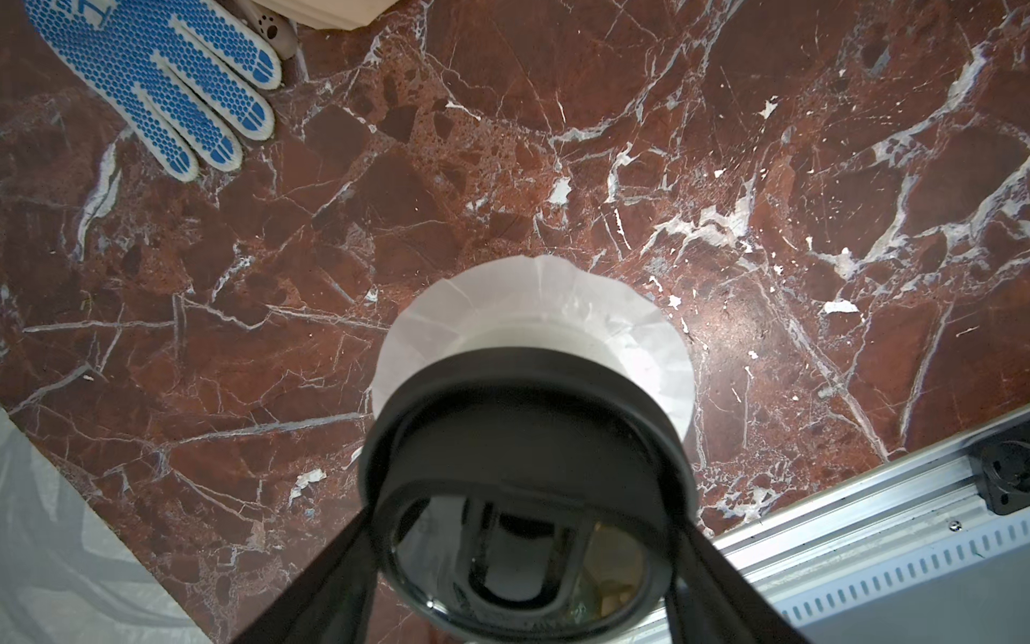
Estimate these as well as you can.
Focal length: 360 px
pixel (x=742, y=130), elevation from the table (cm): 0.0
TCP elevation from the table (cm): 21.4
